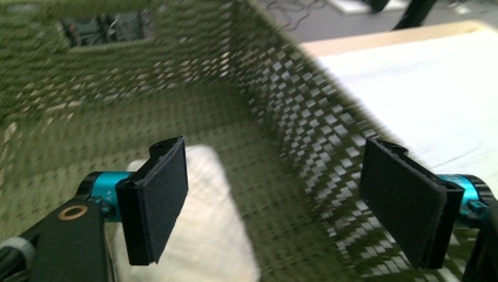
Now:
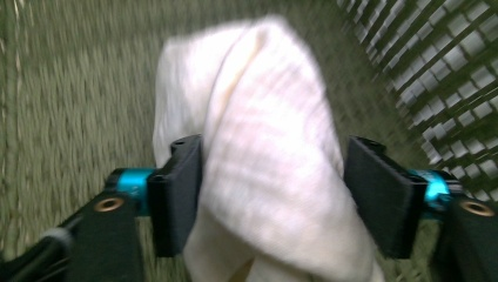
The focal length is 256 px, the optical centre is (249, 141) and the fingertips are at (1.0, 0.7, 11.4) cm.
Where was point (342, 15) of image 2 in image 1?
[262, 133]
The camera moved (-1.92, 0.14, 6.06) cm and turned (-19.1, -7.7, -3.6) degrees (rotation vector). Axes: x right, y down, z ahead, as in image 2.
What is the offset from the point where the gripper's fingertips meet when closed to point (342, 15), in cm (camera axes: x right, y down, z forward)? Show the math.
Same point in image 1: (262, 133)
Lens distortion: small
Corrected for the turn = (262, 133) rotated by (19.1, 7.7, 3.6) degrees = (303, 44)
Shift in x = 303 − 342 = -39 px
Pixels from centre = 303 − 249 = 54 px
Depth = (focal length × move right − pixels from centre × move ahead) / shift = (256 × (-1.92) − 54 × 6.06) / (-39) = (-491.52 − 327.24) / (-39) = -818.76 / (-39) = 21.0 cm
Right of the camera = (x − centre x) × depth / focal length = (342 − 249) × 21.0 / 256 = 7.6 cm
Down from the camera = (y − centre y) × depth / focal length = (15 − 141) × 21.0 / 256 = -10.3 cm
Offset = (right, down, depth) − fingertips = (7.6, -10.3, 21.0) − (1.0, 0.7, 11.4) = (6.6, -11.0, 9.6) cm
If I closed now, would that point be between the fingertips? no
